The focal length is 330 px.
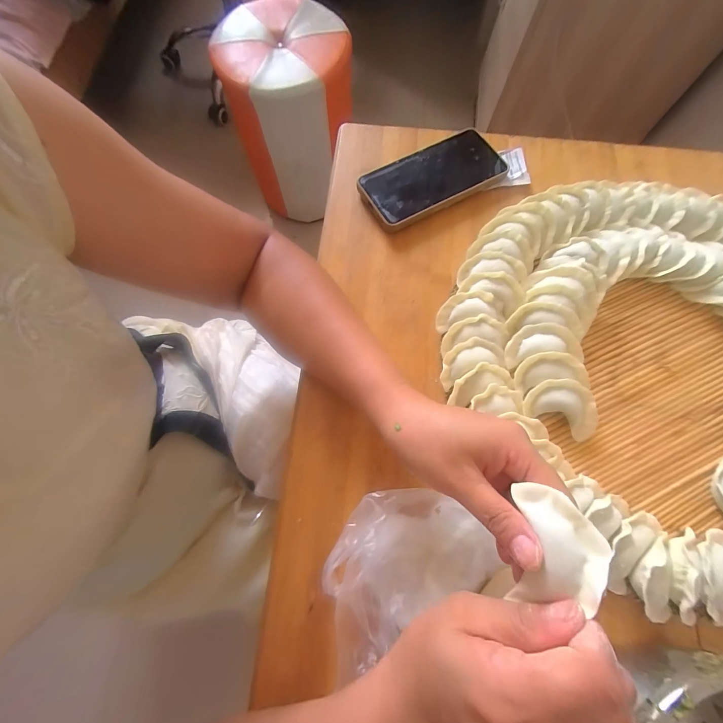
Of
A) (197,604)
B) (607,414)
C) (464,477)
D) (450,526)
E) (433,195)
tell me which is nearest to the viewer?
(464,477)

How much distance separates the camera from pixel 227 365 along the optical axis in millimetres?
445

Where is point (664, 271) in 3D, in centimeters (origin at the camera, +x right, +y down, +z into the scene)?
(30.0, -8.9, 32.3)

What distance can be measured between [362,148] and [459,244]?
0.173 m

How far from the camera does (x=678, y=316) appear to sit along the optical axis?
1.074 ft

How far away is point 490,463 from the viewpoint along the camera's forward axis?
0.611 feet

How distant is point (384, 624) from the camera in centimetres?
24.5

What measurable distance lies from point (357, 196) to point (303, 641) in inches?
17.09

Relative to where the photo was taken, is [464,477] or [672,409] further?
[672,409]

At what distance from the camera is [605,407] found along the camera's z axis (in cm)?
29.9

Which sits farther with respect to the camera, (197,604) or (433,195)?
(197,604)

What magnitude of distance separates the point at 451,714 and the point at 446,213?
0.394 m

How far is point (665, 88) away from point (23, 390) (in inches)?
47.76

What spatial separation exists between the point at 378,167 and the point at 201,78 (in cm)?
137.2

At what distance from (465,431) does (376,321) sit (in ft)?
0.565

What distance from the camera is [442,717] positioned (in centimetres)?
14.9

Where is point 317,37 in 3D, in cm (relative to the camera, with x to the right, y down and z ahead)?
(-9.9, -72.9, 73.7)

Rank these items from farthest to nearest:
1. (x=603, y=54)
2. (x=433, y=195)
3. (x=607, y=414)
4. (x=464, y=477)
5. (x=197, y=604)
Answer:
(x=603, y=54) > (x=197, y=604) > (x=433, y=195) > (x=607, y=414) > (x=464, y=477)

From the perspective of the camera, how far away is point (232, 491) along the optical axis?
0.430 metres

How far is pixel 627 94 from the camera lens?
2.490ft

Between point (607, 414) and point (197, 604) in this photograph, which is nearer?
point (607, 414)

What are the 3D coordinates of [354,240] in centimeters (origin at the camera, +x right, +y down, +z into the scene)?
(-0.8, -13.6, 36.6)

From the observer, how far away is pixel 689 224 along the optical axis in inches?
13.43
